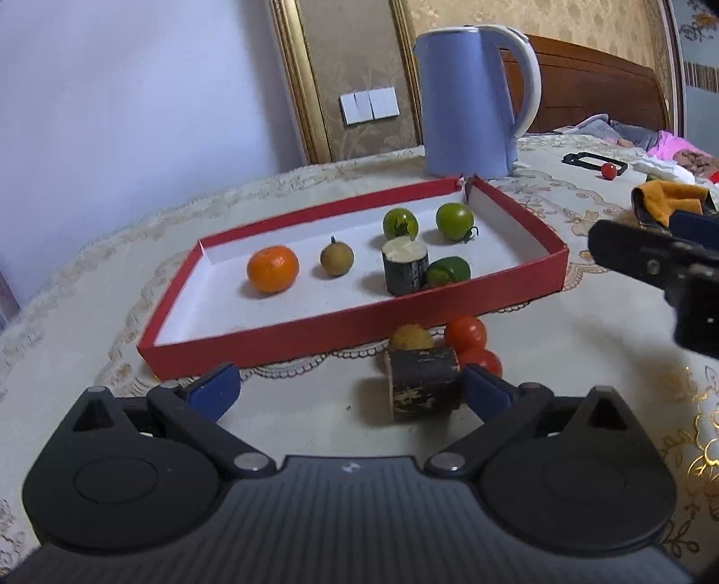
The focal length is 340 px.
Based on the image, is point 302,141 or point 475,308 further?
point 302,141

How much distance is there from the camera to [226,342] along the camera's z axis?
0.197m

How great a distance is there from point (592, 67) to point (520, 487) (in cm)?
181.1

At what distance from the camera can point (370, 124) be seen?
90.7 centimetres

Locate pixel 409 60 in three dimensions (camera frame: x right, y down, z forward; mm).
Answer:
(179, -672, 839)

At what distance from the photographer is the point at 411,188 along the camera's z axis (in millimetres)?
355

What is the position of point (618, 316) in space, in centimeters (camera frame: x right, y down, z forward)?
(18.8, 2.3, 17.8)

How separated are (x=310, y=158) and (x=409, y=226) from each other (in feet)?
2.268

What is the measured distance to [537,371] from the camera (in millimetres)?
164

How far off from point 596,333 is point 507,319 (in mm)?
65

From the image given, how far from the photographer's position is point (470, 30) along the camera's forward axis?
1.113 ft

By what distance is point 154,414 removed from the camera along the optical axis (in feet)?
0.261

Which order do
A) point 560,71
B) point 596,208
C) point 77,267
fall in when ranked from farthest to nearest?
point 560,71 → point 77,267 → point 596,208

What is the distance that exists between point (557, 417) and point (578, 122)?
1519mm

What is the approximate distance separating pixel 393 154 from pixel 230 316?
0.529m

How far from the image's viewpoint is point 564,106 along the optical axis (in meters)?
1.020

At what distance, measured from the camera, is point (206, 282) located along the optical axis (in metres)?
0.328

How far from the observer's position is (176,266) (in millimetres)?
390

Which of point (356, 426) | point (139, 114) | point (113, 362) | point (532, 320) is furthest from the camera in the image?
point (139, 114)

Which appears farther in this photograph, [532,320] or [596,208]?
[596,208]

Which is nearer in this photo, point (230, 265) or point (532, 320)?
point (532, 320)

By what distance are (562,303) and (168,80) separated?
1.049 metres

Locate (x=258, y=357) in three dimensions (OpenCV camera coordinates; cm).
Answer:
(-5.9, 4.7, 20.7)
